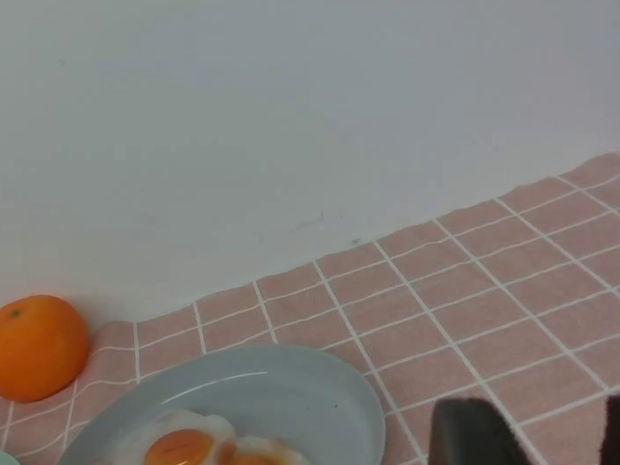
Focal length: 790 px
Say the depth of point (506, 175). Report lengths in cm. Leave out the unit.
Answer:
60.9
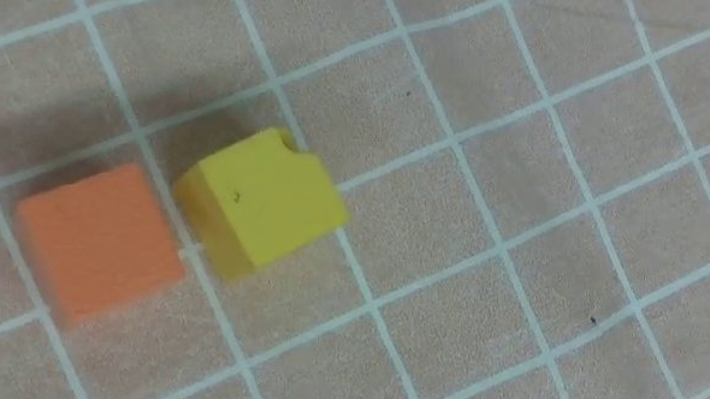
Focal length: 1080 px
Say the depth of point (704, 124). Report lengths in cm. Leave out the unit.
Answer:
41.7
